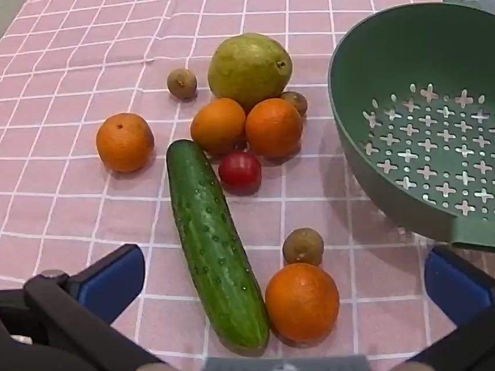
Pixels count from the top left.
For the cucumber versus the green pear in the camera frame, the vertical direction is down.
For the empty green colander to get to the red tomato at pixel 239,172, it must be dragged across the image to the left.
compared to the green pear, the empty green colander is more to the right in this shot.
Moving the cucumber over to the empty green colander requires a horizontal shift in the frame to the right.
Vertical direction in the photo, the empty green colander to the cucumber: down.
